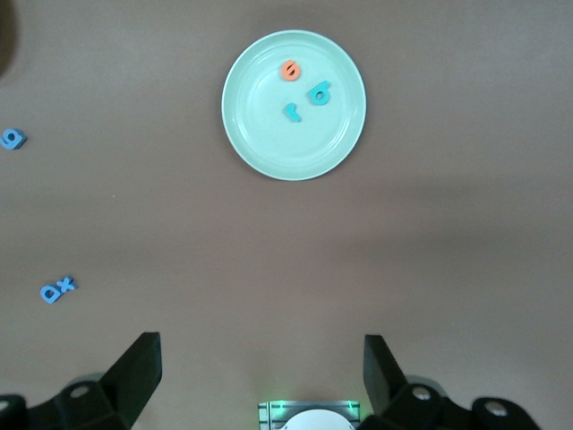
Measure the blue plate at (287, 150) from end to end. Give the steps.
Real size ≈ 19.9 cm
Edge pixels: (294, 30), (294, 180)
Apparent size = 180 - 30 = 150 px
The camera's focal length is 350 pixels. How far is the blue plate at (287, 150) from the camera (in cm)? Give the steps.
Depth = focal length · real size / apparent size = 350 · 19.9 / 150 = 46.4 cm
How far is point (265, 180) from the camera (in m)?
0.531
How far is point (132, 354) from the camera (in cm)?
12.5
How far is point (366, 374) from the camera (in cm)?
14.0
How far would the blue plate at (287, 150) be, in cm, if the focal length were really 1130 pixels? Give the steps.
Depth = focal length · real size / apparent size = 1130 · 19.9 / 150 = 149.9 cm
